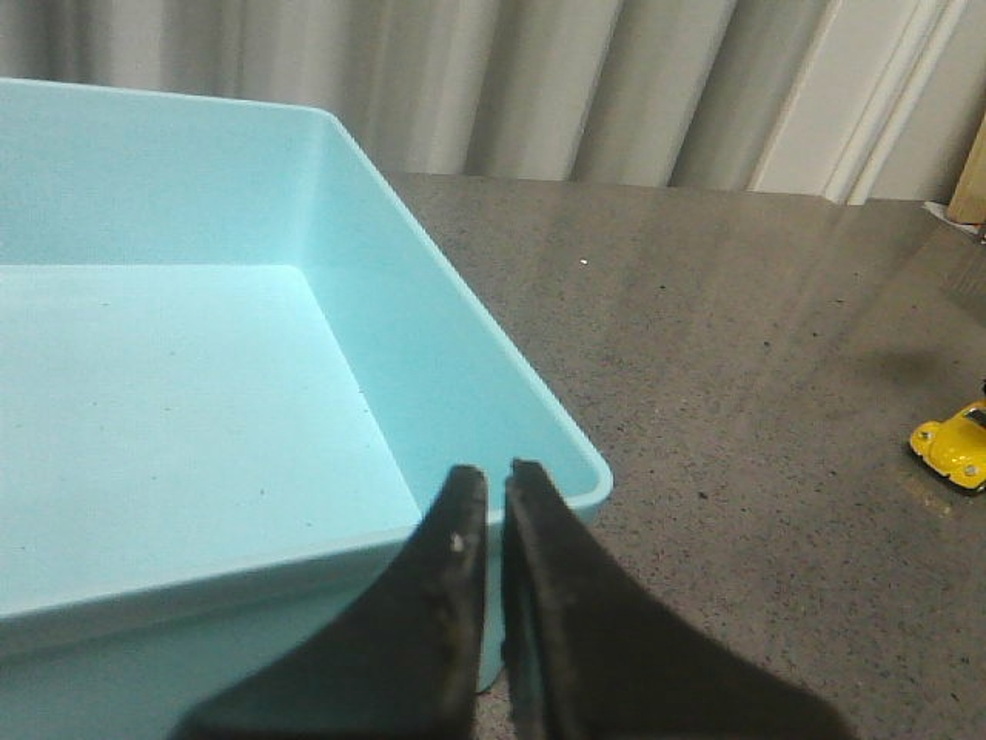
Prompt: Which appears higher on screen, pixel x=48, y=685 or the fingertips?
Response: the fingertips

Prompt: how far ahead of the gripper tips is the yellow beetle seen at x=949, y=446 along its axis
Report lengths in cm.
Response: 31.1cm

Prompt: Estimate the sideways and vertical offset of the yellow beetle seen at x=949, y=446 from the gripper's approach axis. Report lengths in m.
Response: 0.280m to the right, then 0.151m down

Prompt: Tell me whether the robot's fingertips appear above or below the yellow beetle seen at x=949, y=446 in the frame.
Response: below

